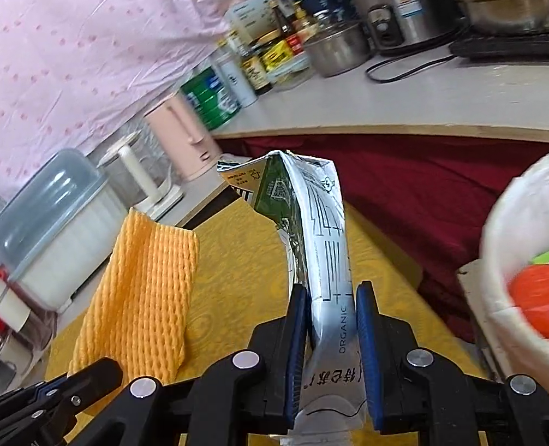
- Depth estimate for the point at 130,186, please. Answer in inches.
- 34.7 inches.
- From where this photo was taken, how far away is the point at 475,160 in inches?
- 18.8 inches.
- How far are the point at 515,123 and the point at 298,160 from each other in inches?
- 12.8 inches.
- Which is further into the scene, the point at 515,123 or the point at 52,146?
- The point at 52,146.
